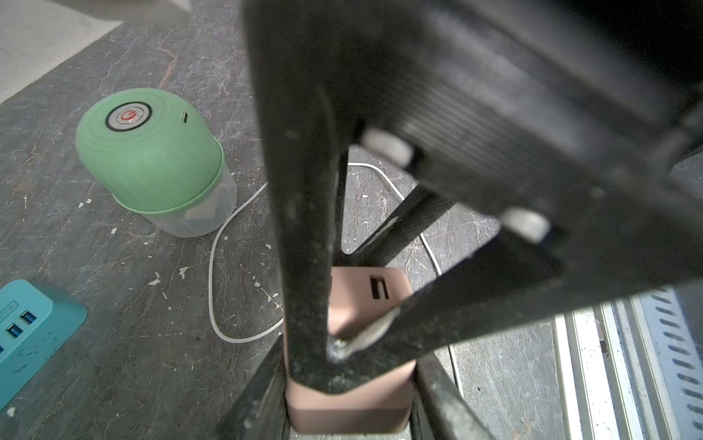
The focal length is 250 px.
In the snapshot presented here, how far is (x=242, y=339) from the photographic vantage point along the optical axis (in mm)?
210

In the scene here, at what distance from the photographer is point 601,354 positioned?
22.1cm

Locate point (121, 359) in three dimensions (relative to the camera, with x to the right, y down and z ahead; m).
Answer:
(-0.185, 0.113, 0.198)

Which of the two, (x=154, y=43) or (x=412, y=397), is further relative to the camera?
(x=154, y=43)

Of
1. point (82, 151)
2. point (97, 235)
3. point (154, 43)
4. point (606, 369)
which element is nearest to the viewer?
point (82, 151)

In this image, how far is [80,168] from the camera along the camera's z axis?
0.284 meters

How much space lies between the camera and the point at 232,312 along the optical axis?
220 millimetres

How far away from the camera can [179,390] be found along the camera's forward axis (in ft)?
0.627

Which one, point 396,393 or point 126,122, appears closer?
point 396,393

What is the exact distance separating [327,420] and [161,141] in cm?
19.1

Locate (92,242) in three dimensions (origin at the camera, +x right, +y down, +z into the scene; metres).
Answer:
(-0.256, 0.031, 0.243)

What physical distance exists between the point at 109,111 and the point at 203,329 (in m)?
0.173

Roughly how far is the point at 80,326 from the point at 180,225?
109 mm

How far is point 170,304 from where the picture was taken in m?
0.220

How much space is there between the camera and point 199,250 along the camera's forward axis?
246 mm

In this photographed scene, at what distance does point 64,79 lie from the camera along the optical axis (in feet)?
1.173

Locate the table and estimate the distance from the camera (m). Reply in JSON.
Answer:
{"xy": [114, 285], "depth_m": 0.225}

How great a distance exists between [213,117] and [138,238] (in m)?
0.173
